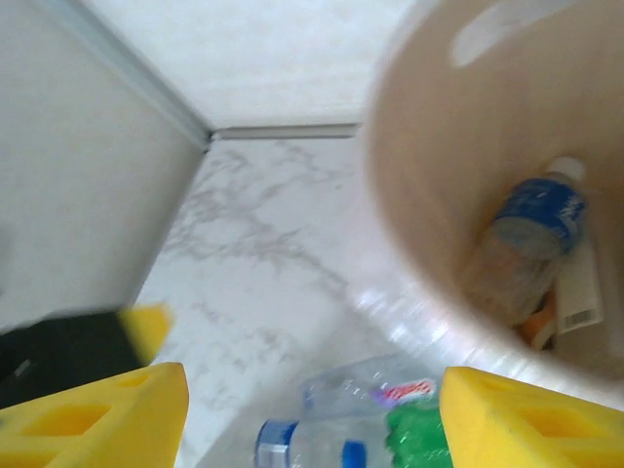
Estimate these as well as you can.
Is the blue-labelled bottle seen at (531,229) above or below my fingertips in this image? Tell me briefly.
In the image, the blue-labelled bottle seen at (531,229) is above the fingertips.
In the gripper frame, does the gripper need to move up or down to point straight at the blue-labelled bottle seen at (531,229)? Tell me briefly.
Move down.
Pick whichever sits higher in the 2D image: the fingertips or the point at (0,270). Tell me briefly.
The point at (0,270) is higher in the 2D image.
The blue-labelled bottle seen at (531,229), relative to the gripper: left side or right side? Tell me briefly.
Right for the blue-labelled bottle seen at (531,229).
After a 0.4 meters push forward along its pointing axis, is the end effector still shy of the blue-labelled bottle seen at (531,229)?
no
